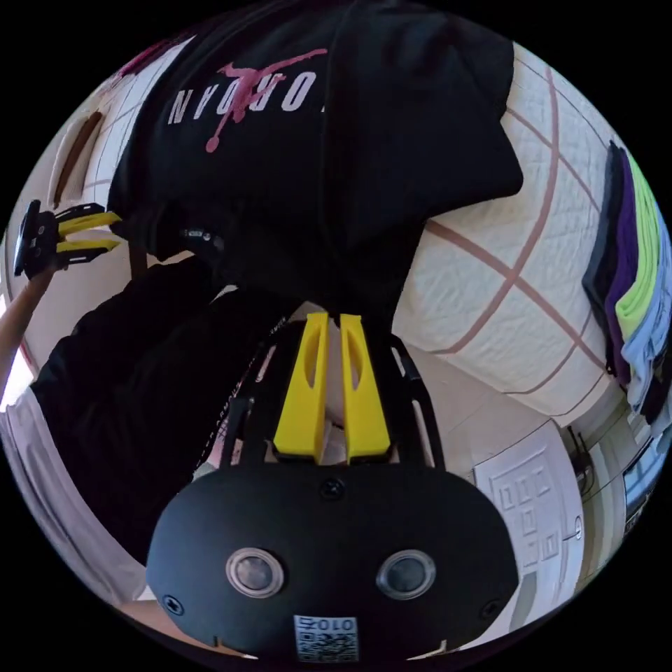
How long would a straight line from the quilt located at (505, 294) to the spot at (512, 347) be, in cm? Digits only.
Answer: 7.4
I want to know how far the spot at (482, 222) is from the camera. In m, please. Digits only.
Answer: 0.129
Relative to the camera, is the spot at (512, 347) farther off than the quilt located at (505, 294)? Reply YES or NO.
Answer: YES.
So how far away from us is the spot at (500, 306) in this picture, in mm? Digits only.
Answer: 164
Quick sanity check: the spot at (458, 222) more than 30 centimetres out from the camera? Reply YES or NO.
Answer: NO.
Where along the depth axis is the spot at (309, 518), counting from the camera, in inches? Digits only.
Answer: 1.5
